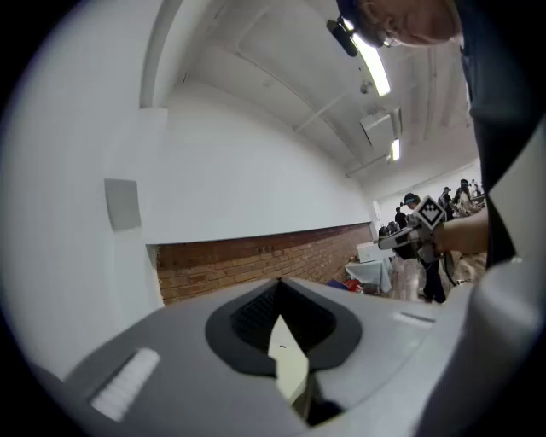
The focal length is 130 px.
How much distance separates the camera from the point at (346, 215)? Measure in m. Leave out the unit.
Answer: 2.284
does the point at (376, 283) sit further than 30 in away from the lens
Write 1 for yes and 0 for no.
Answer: 1
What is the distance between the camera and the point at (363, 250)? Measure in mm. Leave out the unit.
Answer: 1791
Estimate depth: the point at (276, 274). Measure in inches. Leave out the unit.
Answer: 42.0
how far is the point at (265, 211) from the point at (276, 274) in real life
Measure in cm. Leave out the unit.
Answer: 56.0
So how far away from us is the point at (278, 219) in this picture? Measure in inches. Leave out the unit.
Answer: 41.7
